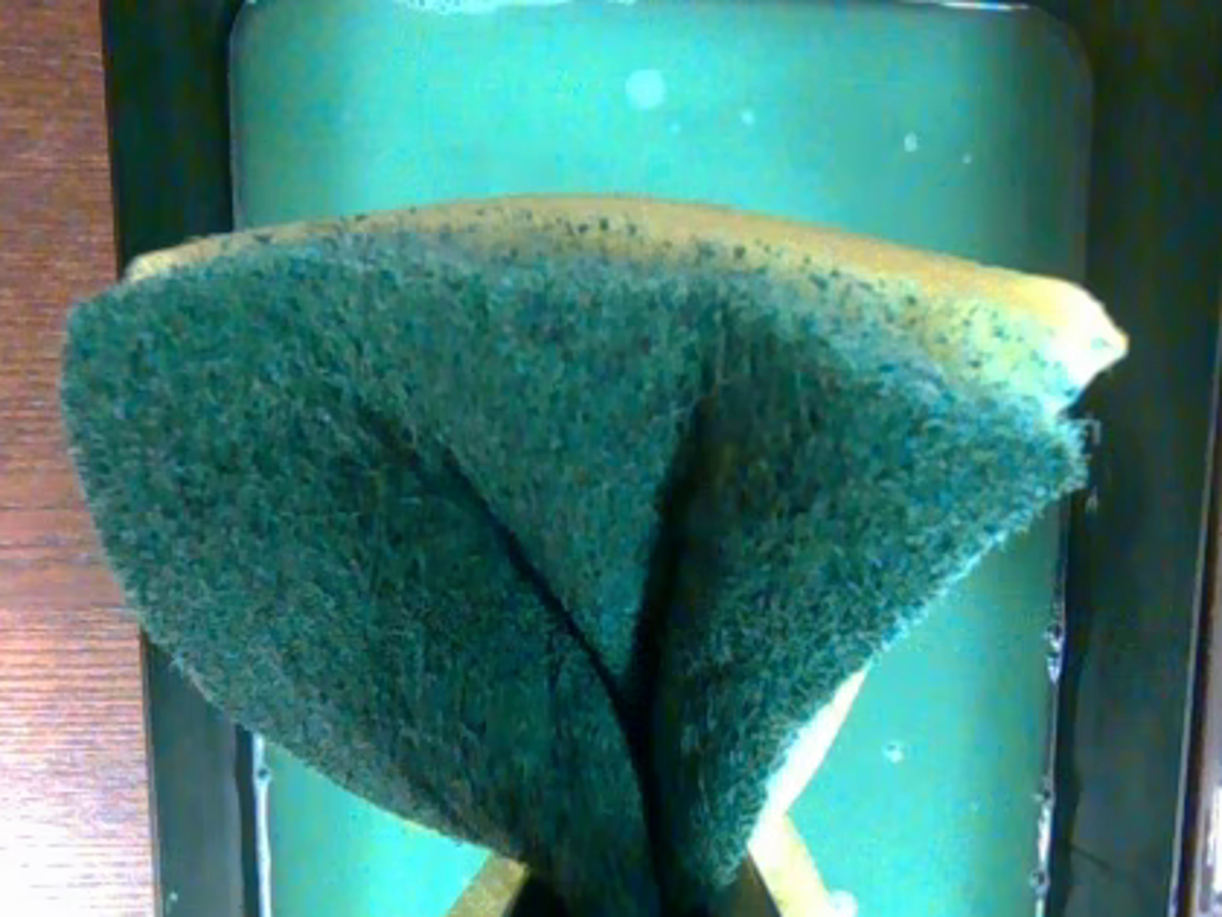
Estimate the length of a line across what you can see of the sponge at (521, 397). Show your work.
Real size ≈ 5.0 cm
Endpoints: (300, 225), (865, 665)
Apparent size = √((865 − 300)² + (665 − 225)²) = 716 px
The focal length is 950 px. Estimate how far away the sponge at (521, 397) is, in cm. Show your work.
Distance = focal length × real size ÷ apparent size = 950 × 5.0 ÷ 716 = 6.6 cm
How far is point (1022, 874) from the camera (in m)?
0.21
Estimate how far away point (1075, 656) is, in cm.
20.4
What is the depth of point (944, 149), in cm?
19.6
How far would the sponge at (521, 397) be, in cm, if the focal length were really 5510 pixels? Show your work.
Distance = focal length × real size ÷ apparent size = 5510 × 5.0 ÷ 716 = 38.5 cm
